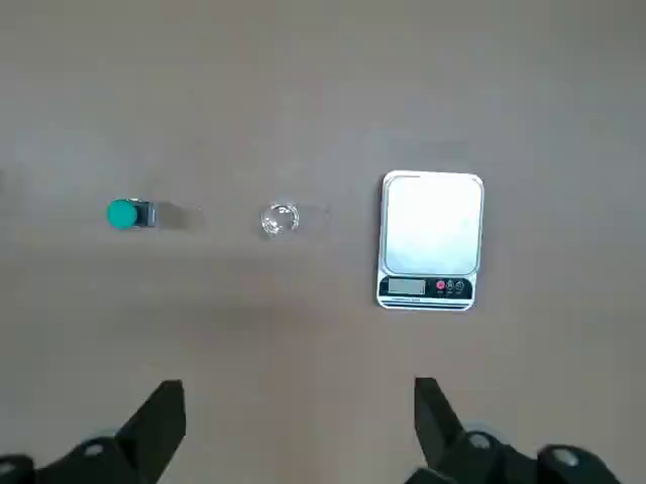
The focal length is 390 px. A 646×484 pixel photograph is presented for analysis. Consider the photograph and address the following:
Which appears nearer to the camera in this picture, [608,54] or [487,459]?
[487,459]

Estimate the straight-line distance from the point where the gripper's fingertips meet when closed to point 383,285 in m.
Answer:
0.430

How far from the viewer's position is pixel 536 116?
574 mm

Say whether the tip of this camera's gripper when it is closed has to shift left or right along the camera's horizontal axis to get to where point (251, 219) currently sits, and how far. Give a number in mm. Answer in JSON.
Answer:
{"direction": "left", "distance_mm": 99}

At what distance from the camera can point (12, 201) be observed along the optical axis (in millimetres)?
574

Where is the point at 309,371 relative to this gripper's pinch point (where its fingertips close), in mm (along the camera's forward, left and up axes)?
(451, 15, -144)

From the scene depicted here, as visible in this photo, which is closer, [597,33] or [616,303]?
[597,33]

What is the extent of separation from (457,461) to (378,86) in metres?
0.555

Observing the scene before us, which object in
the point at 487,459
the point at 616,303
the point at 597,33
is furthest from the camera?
the point at 616,303

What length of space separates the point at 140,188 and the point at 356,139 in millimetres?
327

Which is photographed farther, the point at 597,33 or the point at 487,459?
the point at 597,33

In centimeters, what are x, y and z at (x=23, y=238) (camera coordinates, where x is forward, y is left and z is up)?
(57.9, 44.9, 0.8)

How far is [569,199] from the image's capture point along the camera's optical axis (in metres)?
0.586

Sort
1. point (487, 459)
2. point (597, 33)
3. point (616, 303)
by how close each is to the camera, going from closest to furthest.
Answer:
point (487, 459)
point (597, 33)
point (616, 303)

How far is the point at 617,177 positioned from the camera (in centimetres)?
58.4

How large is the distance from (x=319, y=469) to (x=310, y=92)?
1.917 feet

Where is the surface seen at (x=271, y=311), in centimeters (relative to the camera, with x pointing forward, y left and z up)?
(59.6, 8.1, -10.3)

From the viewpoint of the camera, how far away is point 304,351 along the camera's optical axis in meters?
0.603

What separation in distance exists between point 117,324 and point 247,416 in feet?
0.811

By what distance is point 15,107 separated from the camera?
1.839ft

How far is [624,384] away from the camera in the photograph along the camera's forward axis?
2.022 feet

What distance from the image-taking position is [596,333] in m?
0.607

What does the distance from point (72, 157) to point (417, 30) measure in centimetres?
53.6

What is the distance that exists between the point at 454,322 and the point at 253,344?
31.1 centimetres

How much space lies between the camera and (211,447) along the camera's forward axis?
61.5 centimetres

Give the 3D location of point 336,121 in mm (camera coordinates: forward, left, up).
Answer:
(570, -18, 179)

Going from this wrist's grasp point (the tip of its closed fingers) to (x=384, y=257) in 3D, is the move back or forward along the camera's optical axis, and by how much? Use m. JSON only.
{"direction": "forward", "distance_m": 0.409}
